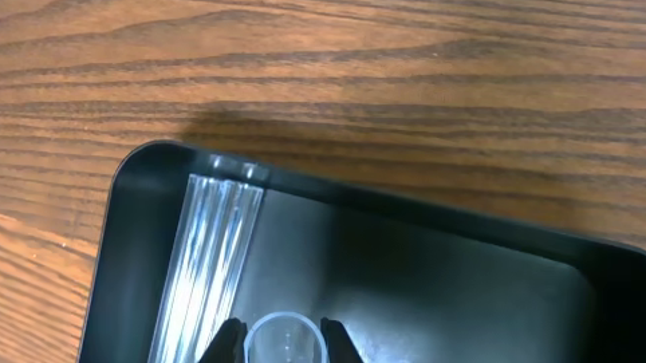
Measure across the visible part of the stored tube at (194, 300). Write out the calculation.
True size ≈ 3.1 cm
Opposite edges: (164, 293), (230, 309)
Size in the image = √((230 - 164)² + (309 - 293)²) = 68 px
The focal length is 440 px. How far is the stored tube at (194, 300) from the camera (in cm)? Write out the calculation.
Depth = focal length · true size / size in the image = 440 · 3.1 / 68 = 20.1 cm
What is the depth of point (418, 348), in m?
0.17
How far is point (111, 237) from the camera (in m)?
0.17
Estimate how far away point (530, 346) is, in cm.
16.3
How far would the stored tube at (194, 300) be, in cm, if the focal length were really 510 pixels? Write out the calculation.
Depth = focal length · true size / size in the image = 510 · 3.1 / 68 = 23.2 cm
